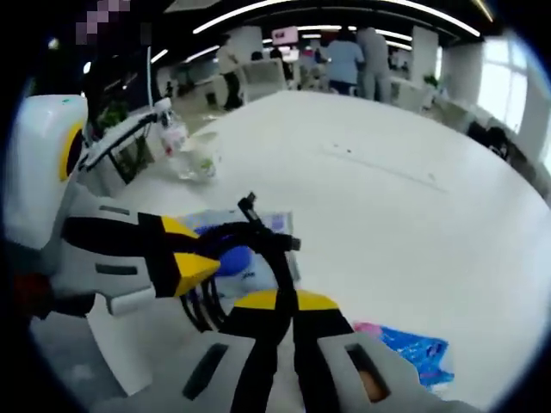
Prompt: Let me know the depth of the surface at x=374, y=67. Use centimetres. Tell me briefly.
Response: The z-distance from the camera to the surface at x=374, y=67 is 154.0cm.

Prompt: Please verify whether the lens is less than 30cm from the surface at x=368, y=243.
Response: Yes.

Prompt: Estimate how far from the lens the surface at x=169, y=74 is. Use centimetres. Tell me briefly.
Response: Relative to the camera, the surface at x=169, y=74 sits at a depth of 299.0cm.

